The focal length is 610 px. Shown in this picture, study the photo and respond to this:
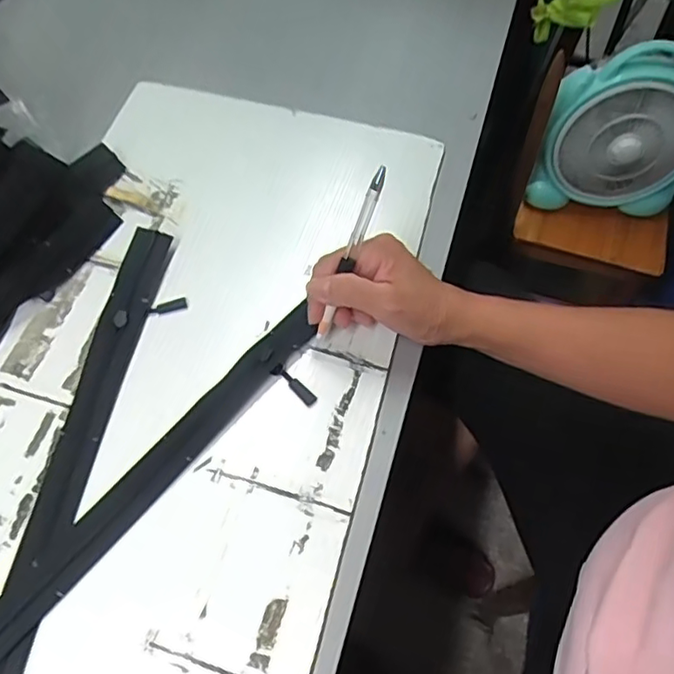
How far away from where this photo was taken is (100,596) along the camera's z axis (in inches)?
15.43

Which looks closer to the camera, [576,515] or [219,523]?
[219,523]

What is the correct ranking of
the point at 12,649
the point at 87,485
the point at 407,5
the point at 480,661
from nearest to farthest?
the point at 12,649 < the point at 87,485 < the point at 407,5 < the point at 480,661

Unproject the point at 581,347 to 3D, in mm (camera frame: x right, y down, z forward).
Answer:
(180, 7, 453)

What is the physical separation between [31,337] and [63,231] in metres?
0.089

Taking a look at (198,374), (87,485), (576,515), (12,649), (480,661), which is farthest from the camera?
(480,661)

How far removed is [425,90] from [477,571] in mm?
800

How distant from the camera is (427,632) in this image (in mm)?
1038

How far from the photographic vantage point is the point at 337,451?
1.450 feet

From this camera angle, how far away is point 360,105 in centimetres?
102.6

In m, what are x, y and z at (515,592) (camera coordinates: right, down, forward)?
(0.252, 0.360, 0.866)

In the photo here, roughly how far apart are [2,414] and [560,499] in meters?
0.477

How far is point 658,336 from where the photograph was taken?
44.2cm

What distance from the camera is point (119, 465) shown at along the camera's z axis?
432 millimetres

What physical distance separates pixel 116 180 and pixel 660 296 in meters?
0.900

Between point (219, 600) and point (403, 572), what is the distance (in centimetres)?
73.3

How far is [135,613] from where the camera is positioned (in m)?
0.388

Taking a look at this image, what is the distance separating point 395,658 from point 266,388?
2.447 feet

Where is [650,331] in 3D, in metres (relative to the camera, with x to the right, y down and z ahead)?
(0.227, -0.004, 0.444)

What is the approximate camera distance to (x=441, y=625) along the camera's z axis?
3.438 ft

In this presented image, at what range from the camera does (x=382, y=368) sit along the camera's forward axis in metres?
0.475

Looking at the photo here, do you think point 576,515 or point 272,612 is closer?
point 272,612
